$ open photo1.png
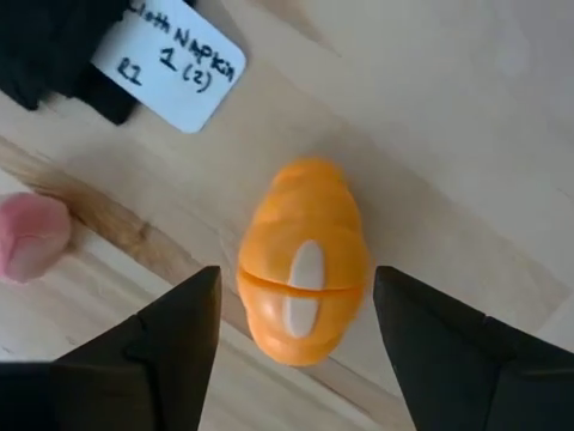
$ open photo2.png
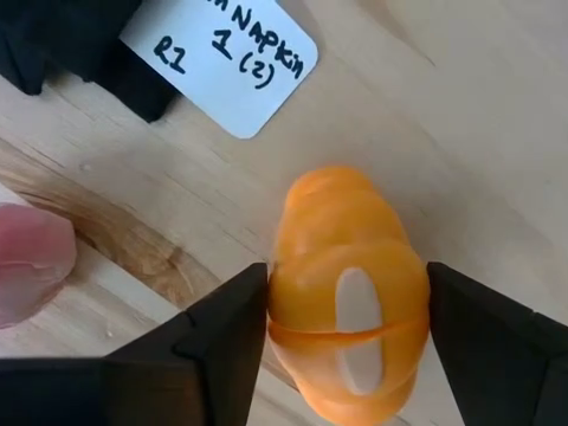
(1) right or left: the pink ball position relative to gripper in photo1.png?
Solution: Left
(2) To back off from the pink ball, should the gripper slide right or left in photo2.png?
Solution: Right
